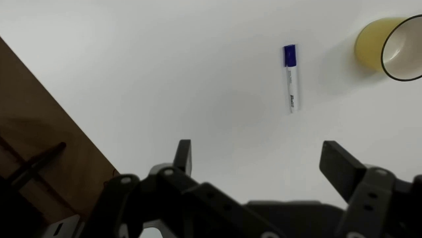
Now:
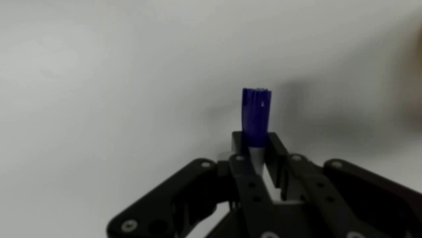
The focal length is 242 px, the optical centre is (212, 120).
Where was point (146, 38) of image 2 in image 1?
[242, 49]
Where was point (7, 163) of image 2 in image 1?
[166, 112]
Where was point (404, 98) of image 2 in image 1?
[349, 69]
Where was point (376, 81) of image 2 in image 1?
[337, 63]
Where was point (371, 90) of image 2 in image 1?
[336, 66]
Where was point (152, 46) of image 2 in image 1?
[244, 52]
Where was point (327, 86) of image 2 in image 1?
[318, 65]
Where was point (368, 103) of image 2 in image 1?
[335, 72]
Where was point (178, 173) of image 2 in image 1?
on the gripper
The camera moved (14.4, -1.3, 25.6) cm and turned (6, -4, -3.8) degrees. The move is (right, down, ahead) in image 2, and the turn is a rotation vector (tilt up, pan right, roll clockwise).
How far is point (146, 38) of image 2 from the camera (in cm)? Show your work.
Same point in image 1: (242, 49)
Lens distortion: small
Without the rotation = (242, 49) rotated by (-6, 4, 3.8) degrees = (262, 78)
Disparity in x = 262 - 146 = 116 px
Pixels from centre = 262 - 212 = 50 px
Depth = (focal length × move right - pixels from centre × move ahead) / disparity = (242 × 14.4 - 50 × 25.6) / 116 = (3484.8 - 1280) / 116 = 2204.8 / 116 = 19.0 cm
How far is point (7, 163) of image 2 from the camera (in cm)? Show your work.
Same point in image 1: (166, 112)
Lens distortion: small
Without the rotation = (166, 112) rotated by (-6, 4, 3.8) degrees = (183, 135)
Disparity in x = 183 - 7 = 176 px
Pixels from centre = 183 - 212 = -29 px
Depth = (focal length × move right - pixels from centre × move ahead) / disparity = (242 × 14.4 - (-29) × 25.6) / 176 = (3484.8 - (-742.4)) / 176 = 4227.2 / 176 = 24.0 cm
